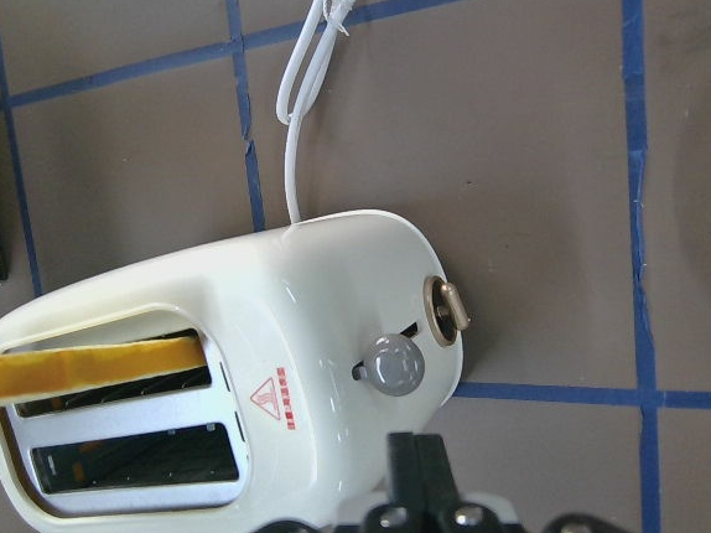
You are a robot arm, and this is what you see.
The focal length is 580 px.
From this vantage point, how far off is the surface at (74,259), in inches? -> about 19.4 in
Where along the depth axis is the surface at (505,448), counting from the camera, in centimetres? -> about 35.9 cm
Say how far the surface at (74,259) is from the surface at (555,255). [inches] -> about 15.3 in
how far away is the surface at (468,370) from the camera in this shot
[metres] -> about 0.362 m
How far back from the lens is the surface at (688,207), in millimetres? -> about 297 mm
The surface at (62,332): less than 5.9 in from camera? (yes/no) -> no
